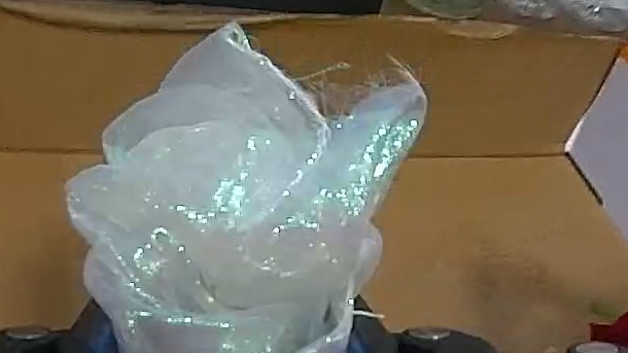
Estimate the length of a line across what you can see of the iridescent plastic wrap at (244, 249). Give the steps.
Actual size ≈ 5.3 cm
Opposite edges: (68, 205), (365, 280)
Apparent size = √((365 − 68)² + (280 − 205)²) = 306 px
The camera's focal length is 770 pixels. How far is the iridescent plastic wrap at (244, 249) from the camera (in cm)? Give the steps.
Depth = focal length × actual size ÷ apparent size = 770 × 5.3 ÷ 306 = 13.3 cm
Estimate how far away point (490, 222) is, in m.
0.323
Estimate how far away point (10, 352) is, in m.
0.096
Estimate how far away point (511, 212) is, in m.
0.331
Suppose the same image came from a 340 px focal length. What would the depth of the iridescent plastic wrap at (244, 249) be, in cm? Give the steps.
Depth = focal length × actual size ÷ apparent size = 340 × 5.3 ÷ 306 = 5.9 cm
